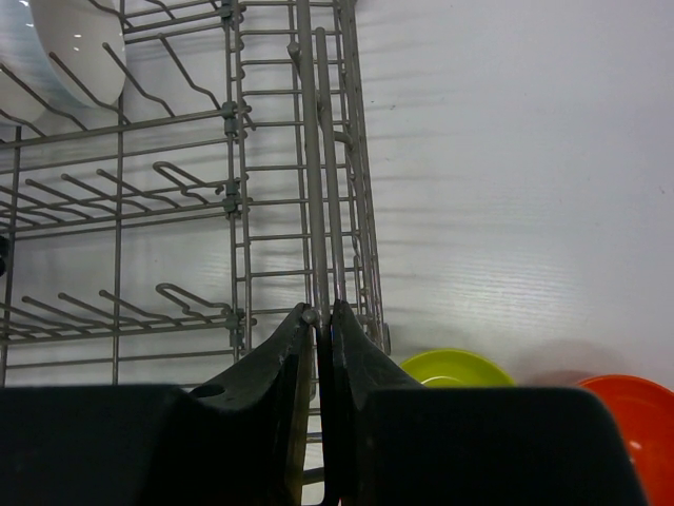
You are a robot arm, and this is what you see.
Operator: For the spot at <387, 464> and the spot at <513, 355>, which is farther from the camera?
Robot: The spot at <513, 355>.
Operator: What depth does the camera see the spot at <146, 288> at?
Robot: Around 36.8 cm.
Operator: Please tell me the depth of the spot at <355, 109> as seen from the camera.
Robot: Around 33.9 cm.
